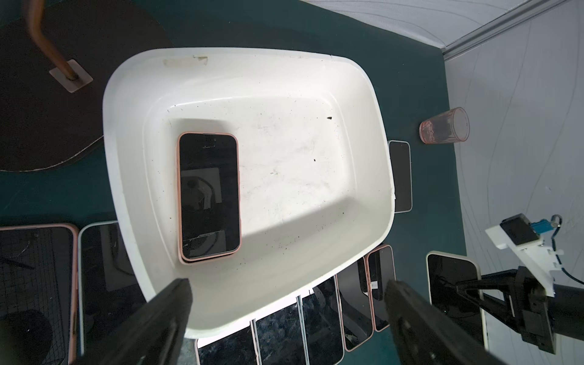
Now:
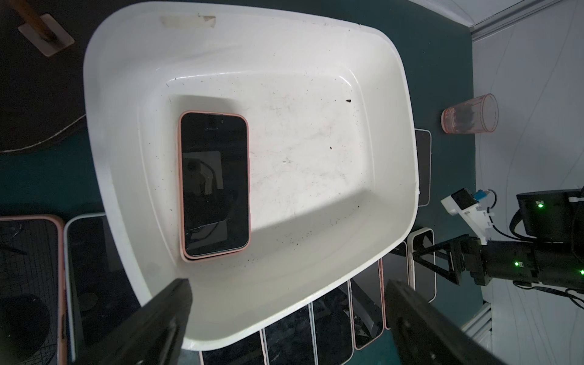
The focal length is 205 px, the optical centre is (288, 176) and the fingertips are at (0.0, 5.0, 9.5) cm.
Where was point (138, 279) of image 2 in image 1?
[143, 276]
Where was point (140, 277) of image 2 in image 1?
[145, 275]
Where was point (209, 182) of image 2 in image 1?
[207, 197]
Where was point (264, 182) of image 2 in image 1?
[254, 192]
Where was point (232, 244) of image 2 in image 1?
[224, 248]
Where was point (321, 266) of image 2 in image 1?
[307, 266]
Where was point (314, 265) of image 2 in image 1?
[301, 266]
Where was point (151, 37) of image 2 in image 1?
[155, 75]
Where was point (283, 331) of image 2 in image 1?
[274, 331]
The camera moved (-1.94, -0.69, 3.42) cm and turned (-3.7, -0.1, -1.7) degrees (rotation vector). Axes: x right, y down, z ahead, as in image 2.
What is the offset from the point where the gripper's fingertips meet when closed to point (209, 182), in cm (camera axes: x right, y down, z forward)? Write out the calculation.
Same point in image 1: (207, 197)
Lens distortion: small
With the camera's turn undone = (207, 197) rotated by (3.7, 0.1, 1.7) degrees = (207, 181)
Disparity in x = 207 - 209 = -2 px, too small to triangulate
Estimated depth ≈ 21.9 cm
Right of the camera = (x - centre x) · depth / focal length = (209 - 288) · 21.9 / 205 = -8.4 cm
Down from the camera = (y - centre y) · depth / focal length = (182 - 176) · 21.9 / 205 = 0.6 cm
Offset = (right, down, depth) - fingertips = (-8.4, 0.6, 21.9) - (0.0, 5.0, 9.5) = (-8.4, -4.4, 12.4) cm
Would the fingertips close on that exact spot? no
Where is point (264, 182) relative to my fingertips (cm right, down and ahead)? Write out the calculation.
Same point in image 1: (254, 192)
Lens distortion: small
With the camera's turn undone = (254, 192) rotated by (3.7, 0.1, 1.7) degrees = (254, 178)
Disparity in x = 254 - 264 = -10 px
Pixels from centre = 254 - 288 = -34 px
Depth = (focal length · move right - pixels from centre · move ahead) / disparity = (205 · (-1.94) - (-34) · 3.42) / (-10) = (-397.7 - (-116.28)) / (-10) = -281.42 / (-10) = 28.1 cm
Right of the camera = (x - centre x) · depth / focal length = (264 - 288) · 28.1 / 205 = -3.3 cm
Down from the camera = (y - centre y) · depth / focal length = (182 - 176) · 28.1 / 205 = 0.8 cm
Offset = (right, down, depth) - fingertips = (-3.3, 0.8, 28.1) - (0.0, 5.0, 9.5) = (-3.3, -4.2, 18.6) cm
Would the fingertips close on that exact spot? no
